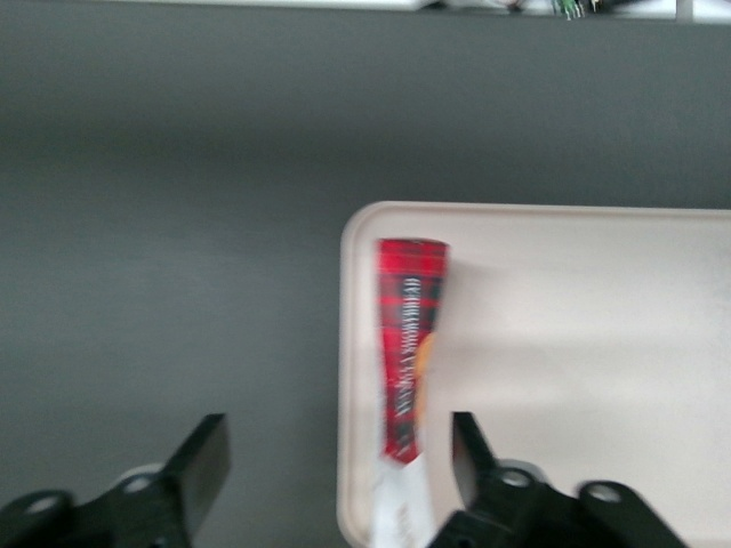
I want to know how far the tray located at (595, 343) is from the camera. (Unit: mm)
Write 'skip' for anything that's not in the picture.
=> 340 millimeters
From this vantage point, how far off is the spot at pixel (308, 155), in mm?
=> 341 millimeters
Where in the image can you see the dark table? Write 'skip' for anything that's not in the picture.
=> (173, 287)
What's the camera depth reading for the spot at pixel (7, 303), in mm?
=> 329 millimeters
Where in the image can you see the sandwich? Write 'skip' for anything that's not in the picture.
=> skip
